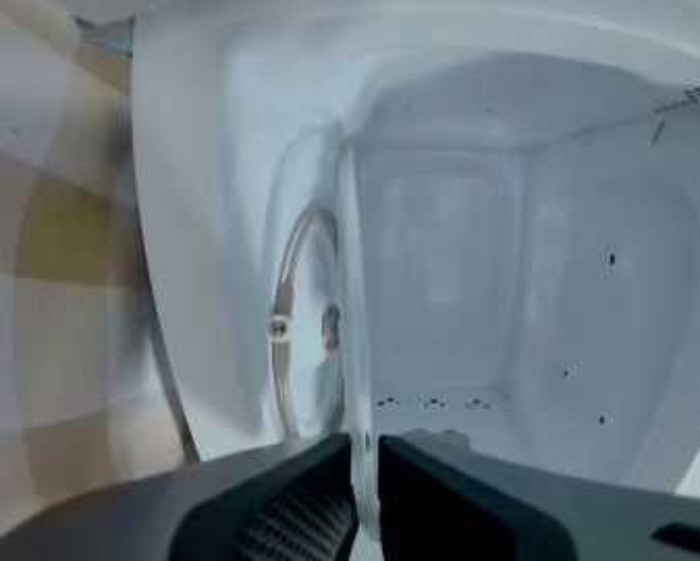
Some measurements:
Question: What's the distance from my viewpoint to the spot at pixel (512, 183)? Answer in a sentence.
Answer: From the lens, the spot at pixel (512, 183) is about 28.7cm away.

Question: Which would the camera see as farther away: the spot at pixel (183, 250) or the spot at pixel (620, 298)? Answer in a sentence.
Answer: Measured from the camera, the farther of the spot at pixel (183, 250) and the spot at pixel (620, 298) is the spot at pixel (620, 298).

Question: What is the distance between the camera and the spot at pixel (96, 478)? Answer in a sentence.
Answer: In this image, the depth of the spot at pixel (96, 478) is roughly 7.5cm.

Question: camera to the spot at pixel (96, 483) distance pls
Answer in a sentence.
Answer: The camera depth at the spot at pixel (96, 483) is 7.4cm.

